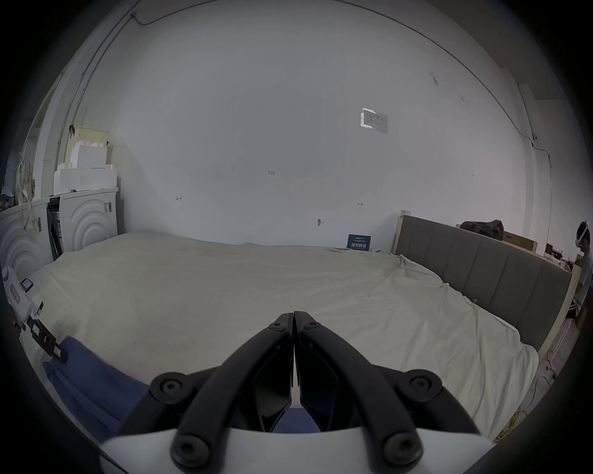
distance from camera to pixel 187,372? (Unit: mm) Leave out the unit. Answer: 227
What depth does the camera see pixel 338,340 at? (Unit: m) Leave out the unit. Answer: 0.070
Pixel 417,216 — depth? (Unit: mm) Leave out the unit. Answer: 1202
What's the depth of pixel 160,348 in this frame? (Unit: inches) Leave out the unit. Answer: 10.0
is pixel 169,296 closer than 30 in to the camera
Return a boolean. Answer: true
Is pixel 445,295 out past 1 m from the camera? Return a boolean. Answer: false
